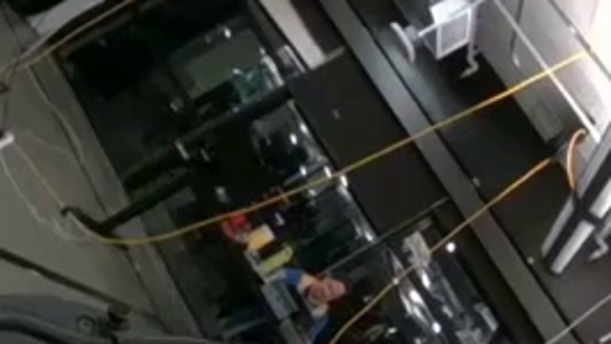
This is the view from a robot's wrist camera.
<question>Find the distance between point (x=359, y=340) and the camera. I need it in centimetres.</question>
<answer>428.9 centimetres.</answer>
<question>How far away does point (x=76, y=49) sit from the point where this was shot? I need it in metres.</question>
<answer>5.257 metres.</answer>
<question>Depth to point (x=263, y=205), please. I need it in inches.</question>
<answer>168.5 inches.</answer>
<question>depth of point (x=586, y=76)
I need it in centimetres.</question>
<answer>403.0 centimetres.</answer>
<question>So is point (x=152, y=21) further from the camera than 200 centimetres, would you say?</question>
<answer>Yes.</answer>
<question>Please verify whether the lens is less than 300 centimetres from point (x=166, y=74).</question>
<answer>No.</answer>
